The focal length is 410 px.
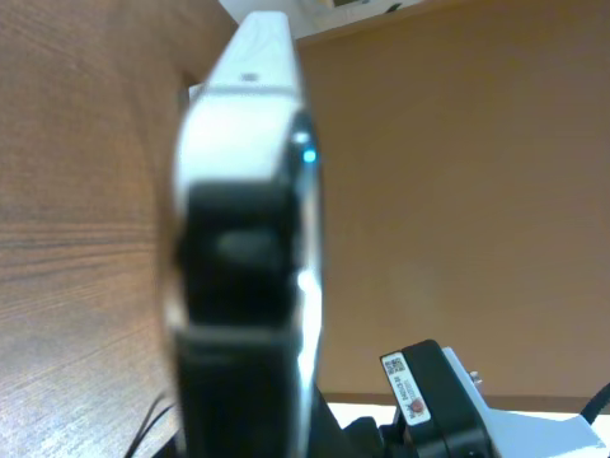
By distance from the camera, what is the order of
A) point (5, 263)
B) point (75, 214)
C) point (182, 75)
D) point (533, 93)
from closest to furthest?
point (5, 263), point (75, 214), point (182, 75), point (533, 93)

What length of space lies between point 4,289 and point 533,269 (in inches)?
34.23

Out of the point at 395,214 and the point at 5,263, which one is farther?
the point at 395,214

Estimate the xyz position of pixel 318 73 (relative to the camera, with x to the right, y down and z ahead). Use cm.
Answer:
(2.8, -35.2, 93.8)

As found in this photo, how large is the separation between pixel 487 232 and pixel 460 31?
1.356 ft

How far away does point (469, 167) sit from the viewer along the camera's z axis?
85.9 cm

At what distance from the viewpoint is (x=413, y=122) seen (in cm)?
88.3

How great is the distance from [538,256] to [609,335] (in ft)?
0.620

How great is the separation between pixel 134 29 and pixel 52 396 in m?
0.378

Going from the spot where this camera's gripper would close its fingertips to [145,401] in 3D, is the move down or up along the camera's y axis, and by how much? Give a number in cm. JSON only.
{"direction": "down", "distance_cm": 12.7}

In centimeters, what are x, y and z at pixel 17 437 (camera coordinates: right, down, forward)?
(-18.1, 13.1, 24.3)

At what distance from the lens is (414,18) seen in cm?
89.0

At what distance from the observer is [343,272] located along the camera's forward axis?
919 millimetres

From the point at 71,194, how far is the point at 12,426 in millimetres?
170

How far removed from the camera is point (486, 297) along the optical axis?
0.861 meters

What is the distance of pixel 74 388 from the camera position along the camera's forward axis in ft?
0.959

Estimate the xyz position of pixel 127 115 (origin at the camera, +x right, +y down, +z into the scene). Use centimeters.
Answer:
(-18.2, -11.6, 40.8)

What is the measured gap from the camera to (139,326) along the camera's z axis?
0.379 m

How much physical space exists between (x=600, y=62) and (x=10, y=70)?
0.948 meters

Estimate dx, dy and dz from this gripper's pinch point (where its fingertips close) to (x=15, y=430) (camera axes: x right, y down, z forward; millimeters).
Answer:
(-173, 93, 148)

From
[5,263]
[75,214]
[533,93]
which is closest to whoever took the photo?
[5,263]

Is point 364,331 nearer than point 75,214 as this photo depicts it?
No

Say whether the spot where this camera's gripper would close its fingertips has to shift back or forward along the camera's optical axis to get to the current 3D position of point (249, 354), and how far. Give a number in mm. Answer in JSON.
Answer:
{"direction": "back", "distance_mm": 42}

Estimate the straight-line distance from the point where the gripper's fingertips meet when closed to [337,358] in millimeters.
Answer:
880

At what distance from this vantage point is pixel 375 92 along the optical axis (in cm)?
90.3

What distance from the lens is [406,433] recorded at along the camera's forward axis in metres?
0.204

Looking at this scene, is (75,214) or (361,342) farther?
(361,342)
